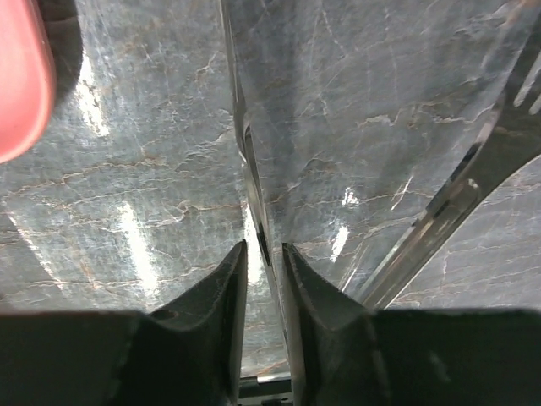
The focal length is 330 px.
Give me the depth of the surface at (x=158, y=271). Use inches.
6.5 in
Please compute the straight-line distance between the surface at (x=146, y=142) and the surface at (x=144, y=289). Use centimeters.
9.0 cm
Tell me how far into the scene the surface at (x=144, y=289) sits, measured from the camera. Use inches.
6.8 in
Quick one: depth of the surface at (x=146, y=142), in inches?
4.7 in
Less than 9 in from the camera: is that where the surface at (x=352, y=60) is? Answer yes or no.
yes
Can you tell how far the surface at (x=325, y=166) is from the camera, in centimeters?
13.7 cm
